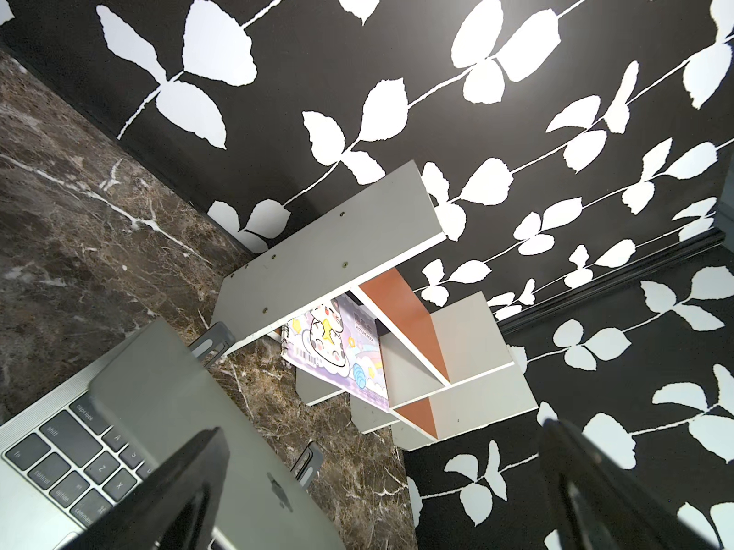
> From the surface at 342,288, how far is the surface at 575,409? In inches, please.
28.7in
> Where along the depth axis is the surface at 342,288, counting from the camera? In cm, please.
35.0cm
